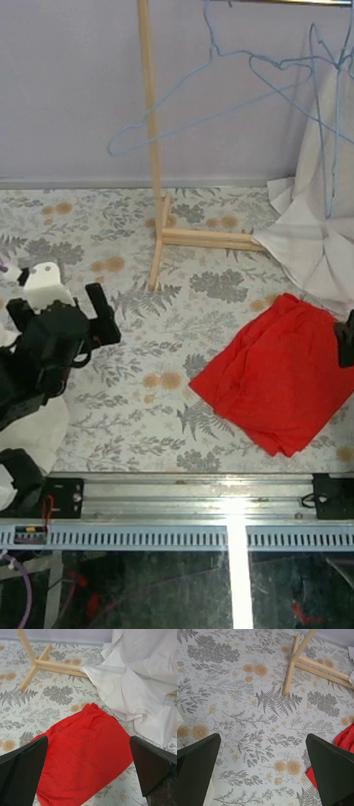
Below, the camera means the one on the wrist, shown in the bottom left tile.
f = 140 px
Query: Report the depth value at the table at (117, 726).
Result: 44.8 centimetres
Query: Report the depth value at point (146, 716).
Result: 47.2 centimetres
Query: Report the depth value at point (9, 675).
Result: 62.5 centimetres
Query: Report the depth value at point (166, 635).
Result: 35.5 centimetres
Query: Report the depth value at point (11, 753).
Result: 9.4 centimetres
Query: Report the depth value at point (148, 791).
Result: 10.1 centimetres
